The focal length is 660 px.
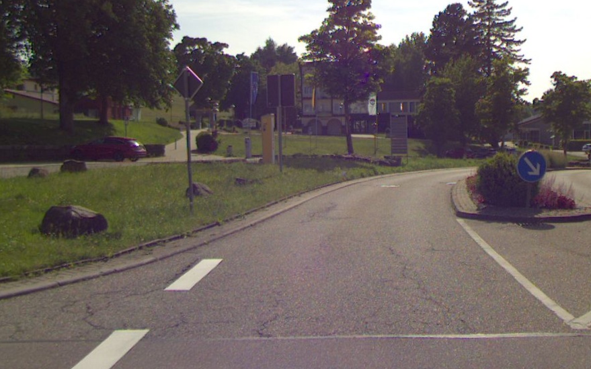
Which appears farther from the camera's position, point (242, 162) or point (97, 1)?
point (97, 1)

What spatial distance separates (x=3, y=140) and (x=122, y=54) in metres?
11.6

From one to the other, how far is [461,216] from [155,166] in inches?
360

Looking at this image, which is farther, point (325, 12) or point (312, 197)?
point (325, 12)

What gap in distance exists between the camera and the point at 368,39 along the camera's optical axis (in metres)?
35.9

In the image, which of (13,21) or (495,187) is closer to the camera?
(495,187)

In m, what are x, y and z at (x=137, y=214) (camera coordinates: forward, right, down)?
(10.09, -2.30, 0.40)

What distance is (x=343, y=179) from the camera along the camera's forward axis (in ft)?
69.5

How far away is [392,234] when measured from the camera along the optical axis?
938 centimetres

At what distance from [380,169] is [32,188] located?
18.5 m

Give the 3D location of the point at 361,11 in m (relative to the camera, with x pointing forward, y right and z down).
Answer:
(36.10, 3.68, -9.25)

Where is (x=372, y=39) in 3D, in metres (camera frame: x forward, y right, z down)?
(36.31, 4.34, -7.80)

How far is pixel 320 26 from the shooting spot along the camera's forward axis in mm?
34510

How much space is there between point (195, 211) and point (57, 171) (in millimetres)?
5471

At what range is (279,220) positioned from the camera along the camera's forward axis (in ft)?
35.9

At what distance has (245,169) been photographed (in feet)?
63.2

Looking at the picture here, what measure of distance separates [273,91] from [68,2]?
2343 centimetres

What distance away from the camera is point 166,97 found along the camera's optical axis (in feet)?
158

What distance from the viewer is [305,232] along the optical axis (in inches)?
387

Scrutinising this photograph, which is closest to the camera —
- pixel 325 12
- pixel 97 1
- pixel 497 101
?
pixel 325 12

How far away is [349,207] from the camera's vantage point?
42.8ft

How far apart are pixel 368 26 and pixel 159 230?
2676 centimetres

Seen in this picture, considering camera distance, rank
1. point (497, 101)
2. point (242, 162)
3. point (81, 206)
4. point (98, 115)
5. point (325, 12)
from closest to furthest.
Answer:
point (81, 206), point (242, 162), point (325, 12), point (497, 101), point (98, 115)
